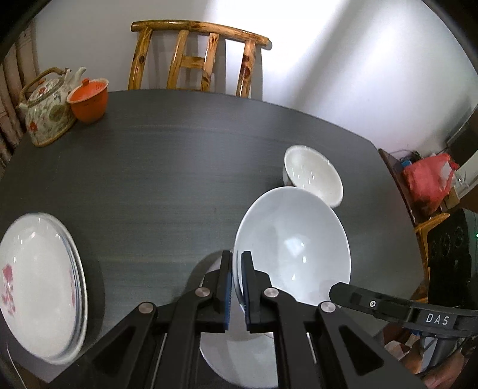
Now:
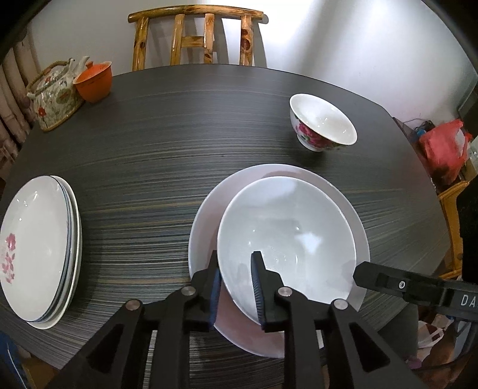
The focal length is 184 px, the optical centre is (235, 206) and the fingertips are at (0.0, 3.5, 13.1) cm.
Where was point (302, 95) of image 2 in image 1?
[297, 149]
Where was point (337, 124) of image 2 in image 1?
[326, 181]
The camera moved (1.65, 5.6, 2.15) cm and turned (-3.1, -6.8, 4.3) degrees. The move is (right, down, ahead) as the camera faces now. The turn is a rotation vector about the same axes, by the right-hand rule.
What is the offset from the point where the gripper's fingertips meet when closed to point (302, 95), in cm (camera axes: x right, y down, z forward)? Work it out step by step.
In image 1: (297, 149)
Lens distortion: too large to triangulate
Estimated depth ≈ 22.8 cm
Right of the camera ≈ 10.1 cm
Down from the camera ≈ -16.7 cm
Offset = (right, down, depth) − fingertips = (10.1, -16.7, 22.8) − (0.0, 3.5, 13.1) = (10.1, -20.2, 9.7) cm
Would closing now pinch that exact spot? no
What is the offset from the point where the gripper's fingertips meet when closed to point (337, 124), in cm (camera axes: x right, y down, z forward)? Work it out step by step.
In image 1: (326, 181)
Lens distortion: too large to triangulate
Estimated depth ≈ 24.6 cm
Right of the camera ≈ 16.6 cm
Down from the camera ≈ -13.4 cm
Offset = (right, down, depth) − fingertips = (16.6, -13.4, 24.6) − (0.0, 3.5, 13.1) = (16.6, -16.9, 11.5) cm
Would closing now pinch that exact spot? no
